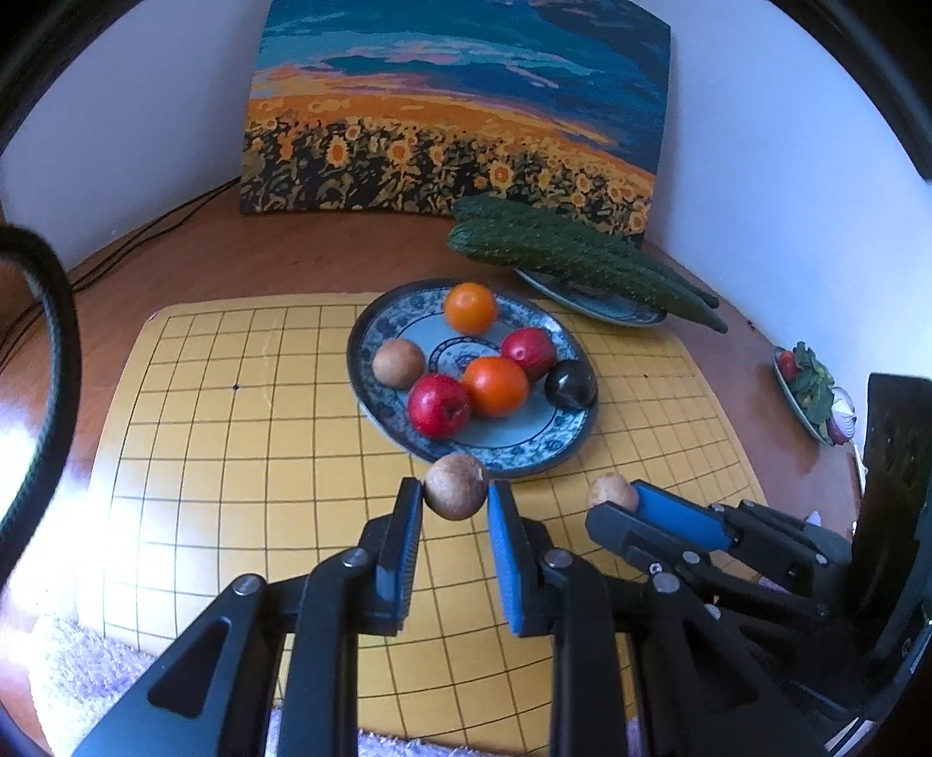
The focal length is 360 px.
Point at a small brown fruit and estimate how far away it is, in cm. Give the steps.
Location: (454, 482)
Endpoints: (456, 453), (456, 520)
Span in pixels = 520 − 453 = 67 px
Real span ≈ 2.3 cm
Depth = focal length × real span ÷ span in pixels = 360 × 2.3 ÷ 67 = 12.4 cm
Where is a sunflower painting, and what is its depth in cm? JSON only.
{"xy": [412, 106], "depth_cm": 26.8}
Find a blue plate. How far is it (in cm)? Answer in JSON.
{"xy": [525, 442], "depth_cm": 18.6}
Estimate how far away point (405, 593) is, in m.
0.075
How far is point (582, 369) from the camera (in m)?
0.192
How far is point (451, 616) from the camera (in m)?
0.130
